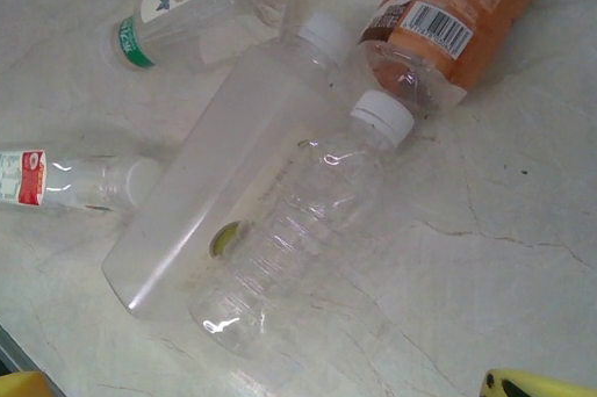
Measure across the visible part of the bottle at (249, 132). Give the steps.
Actual span ≈ 20.1 cm
Opposite edges: (110, 283), (344, 30)
Apparent span = sqrt((344 - 110)^2 + (283 - 30)^2) = 345 px
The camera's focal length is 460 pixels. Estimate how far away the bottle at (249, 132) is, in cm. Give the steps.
Depth = focal length * actual span / apparent span = 460 * 20.1 / 345 = 26.8 cm
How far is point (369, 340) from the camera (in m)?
0.248
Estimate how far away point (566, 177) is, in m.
0.212
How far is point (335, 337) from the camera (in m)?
0.259
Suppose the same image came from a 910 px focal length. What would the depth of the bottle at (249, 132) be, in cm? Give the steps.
Depth = focal length * actual span / apparent span = 910 * 20.1 / 345 = 53.0 cm
